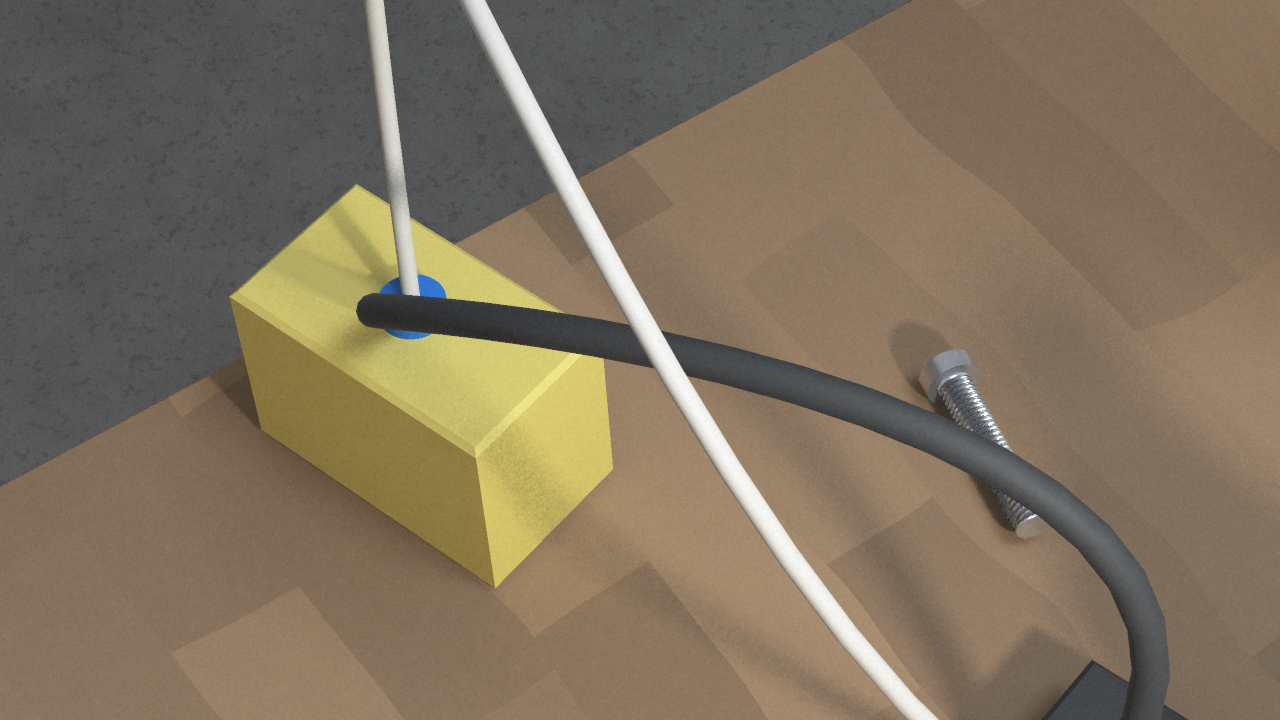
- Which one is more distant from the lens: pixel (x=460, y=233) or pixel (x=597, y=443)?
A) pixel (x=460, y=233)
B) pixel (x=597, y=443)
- A) pixel (x=460, y=233)
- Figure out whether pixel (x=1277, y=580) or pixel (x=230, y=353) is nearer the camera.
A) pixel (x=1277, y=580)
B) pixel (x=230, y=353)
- A) pixel (x=1277, y=580)
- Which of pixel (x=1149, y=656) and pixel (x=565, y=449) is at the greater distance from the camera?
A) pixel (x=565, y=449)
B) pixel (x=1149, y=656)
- A) pixel (x=565, y=449)
